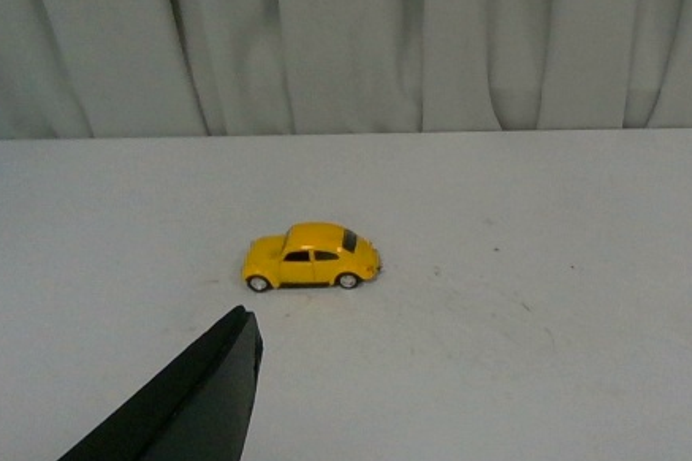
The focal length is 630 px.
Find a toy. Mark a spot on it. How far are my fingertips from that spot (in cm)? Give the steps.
Where the fingertips would meet: pixel (483, 311), depth ~ 10.0 cm
Toy: pixel (319, 252), depth ~ 45.8 cm
Ahead = object depth - fingertip depth = 45.8 - 10.0 = 35.8 cm
Right of the fingertips ~ -9.2 cm
Down from the fingertips ~ 3.8 cm
Distance = sqrt(ahead**2 + right**2 + down**2) = sqrt(35.8**2 + (-9.2)**2 + 3.8**2) = 37.2 cm
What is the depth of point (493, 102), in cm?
64.7
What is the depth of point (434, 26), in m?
0.595
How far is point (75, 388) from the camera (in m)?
0.414
